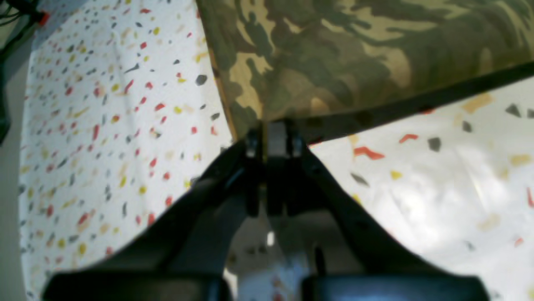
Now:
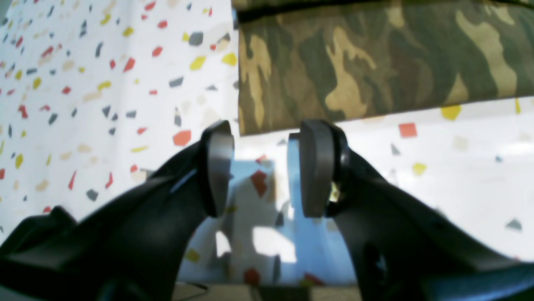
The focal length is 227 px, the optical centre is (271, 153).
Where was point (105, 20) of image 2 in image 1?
[121, 183]
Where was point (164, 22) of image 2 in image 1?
[167, 176]
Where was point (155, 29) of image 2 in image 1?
[161, 183]
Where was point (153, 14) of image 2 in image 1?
[156, 170]
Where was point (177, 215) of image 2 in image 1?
on the gripper
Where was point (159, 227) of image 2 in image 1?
on the gripper
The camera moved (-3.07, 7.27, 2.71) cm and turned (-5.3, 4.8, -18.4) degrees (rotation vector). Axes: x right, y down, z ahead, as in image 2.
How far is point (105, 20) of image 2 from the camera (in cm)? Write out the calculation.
Match in image 1: (121, 183)
Lens distortion: small
With the camera's turn undone = (121, 183) rotated by (5.3, -4.8, 18.4) degrees = (93, 108)
Shift in y = 108 - 20 = 88 px
Pixels from centre = 108 - 153 = -45 px
Depth = (focal length * move down - pixels from centre * move ahead) / shift = (227 * 7.27 - (-45) * 2.71) / 88 = (1650.29 - (-121.95)) / 88 = 1772.24 / 88 = 20.1 cm
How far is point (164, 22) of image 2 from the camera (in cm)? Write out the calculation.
Match in image 1: (167, 176)
Lens distortion: small
With the camera's turn undone = (167, 176) rotated by (5.3, -4.8, 18.4) degrees = (144, 117)
Shift in y = 117 - 22 = 95 px
Pixels from centre = 117 - 153 = -36 px
Depth = (focal length * move down - pixels from centre * move ahead) / shift = (227 * 7.27 - (-36) * 2.71) / 95 = (1650.29 - (-97.56)) / 95 = 1747.85 / 95 = 18.4 cm
